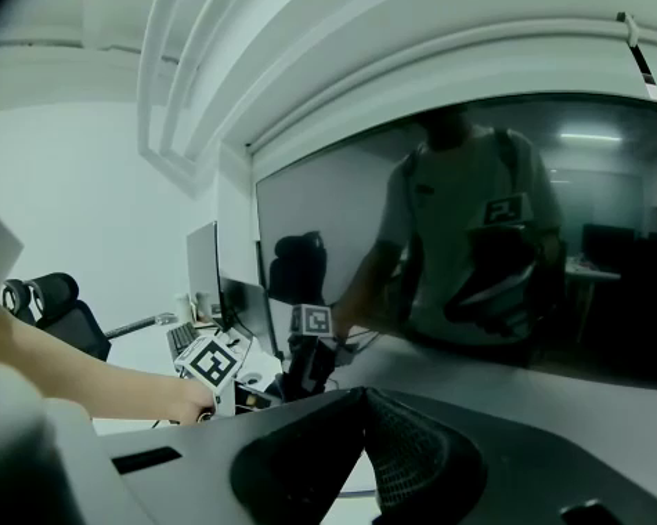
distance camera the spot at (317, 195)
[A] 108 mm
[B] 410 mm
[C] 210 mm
C
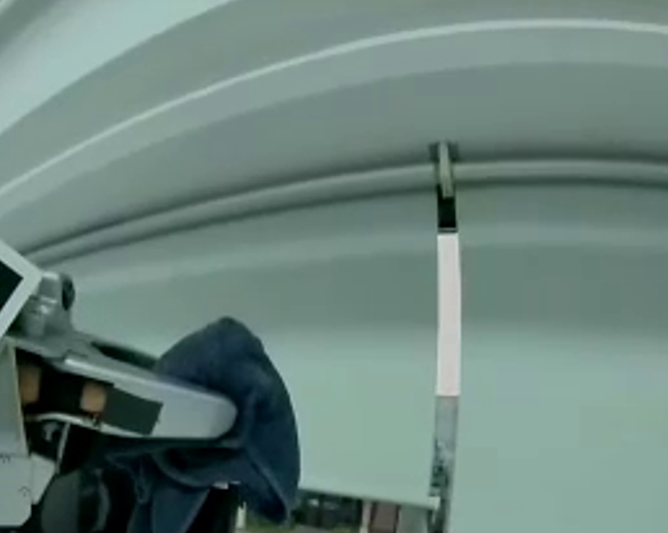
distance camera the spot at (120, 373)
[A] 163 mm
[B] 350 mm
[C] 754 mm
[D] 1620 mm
A
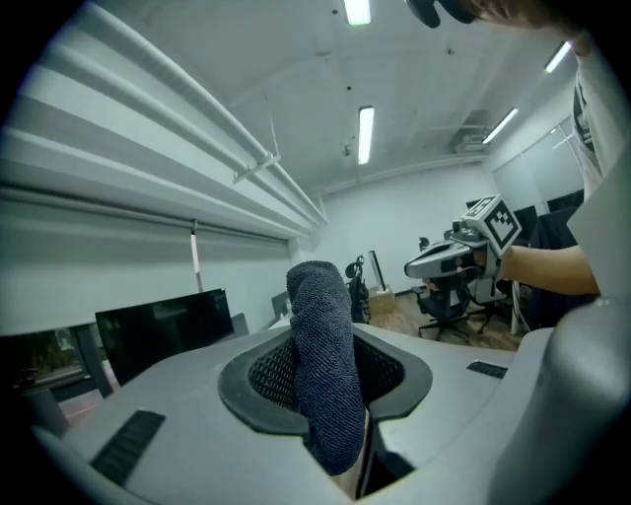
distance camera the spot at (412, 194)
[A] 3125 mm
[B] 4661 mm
A
